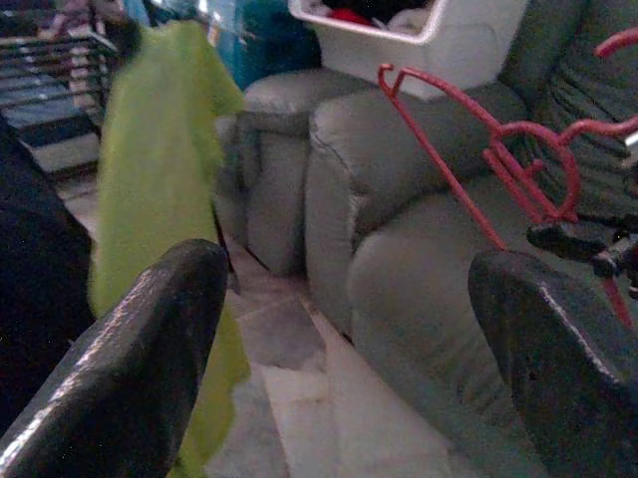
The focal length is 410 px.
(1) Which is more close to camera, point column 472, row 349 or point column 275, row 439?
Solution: point column 472, row 349
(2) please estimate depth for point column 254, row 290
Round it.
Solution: ~43 inches
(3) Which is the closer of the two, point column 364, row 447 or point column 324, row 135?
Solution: point column 324, row 135
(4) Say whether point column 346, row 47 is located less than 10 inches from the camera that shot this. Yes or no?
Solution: no
